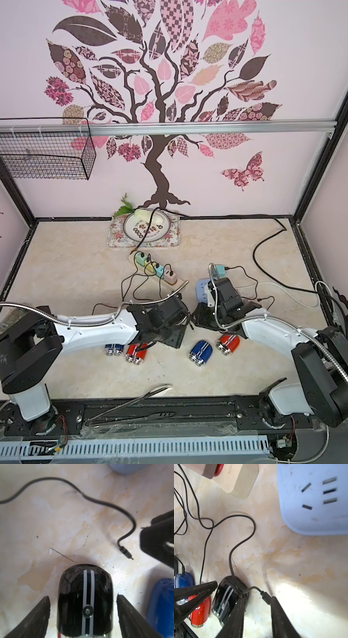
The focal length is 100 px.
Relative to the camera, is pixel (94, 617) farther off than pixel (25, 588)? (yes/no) No
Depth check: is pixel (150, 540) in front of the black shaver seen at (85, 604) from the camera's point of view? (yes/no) Yes
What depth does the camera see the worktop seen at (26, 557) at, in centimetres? Depth: 10.6 cm.
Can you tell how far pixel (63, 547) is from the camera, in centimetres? I'd say 11.2 cm.
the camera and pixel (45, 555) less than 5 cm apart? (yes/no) No
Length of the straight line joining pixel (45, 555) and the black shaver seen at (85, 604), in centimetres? Around 6.5 cm.
